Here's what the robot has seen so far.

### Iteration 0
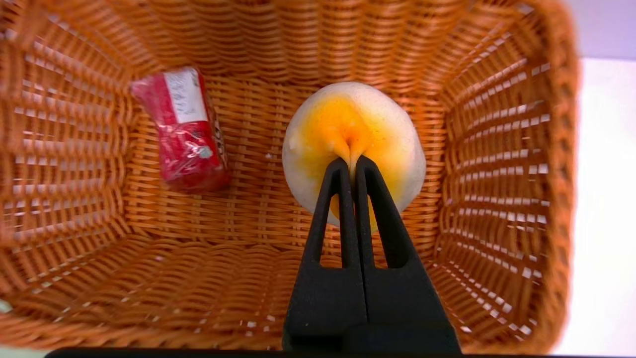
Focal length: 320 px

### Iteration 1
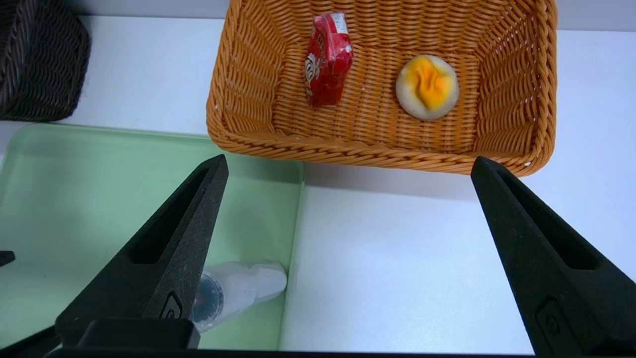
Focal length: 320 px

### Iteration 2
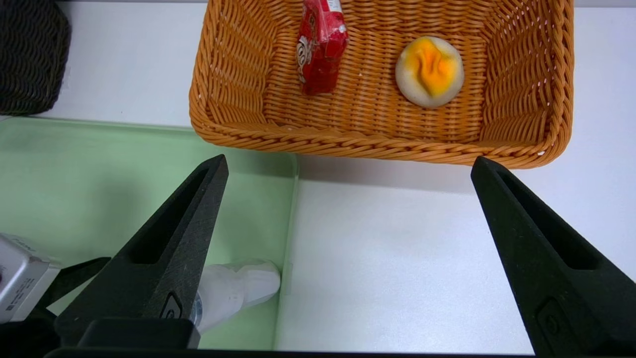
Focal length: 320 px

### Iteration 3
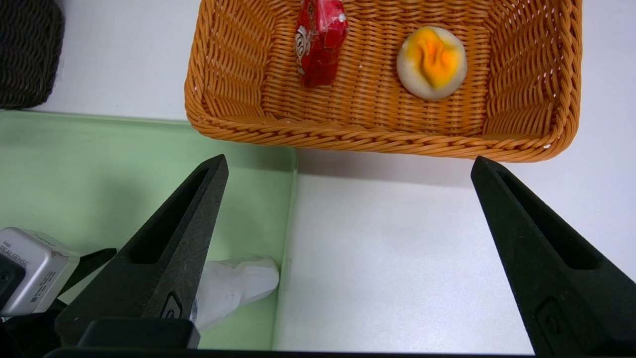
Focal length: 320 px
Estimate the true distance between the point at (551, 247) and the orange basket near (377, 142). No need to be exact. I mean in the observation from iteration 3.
approx. 16 centimeters
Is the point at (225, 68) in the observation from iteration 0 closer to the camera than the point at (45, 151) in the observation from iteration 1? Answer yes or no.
yes
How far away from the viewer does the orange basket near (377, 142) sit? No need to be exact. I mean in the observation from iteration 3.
approx. 23 centimeters
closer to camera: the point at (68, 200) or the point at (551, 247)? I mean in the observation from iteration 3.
the point at (551, 247)
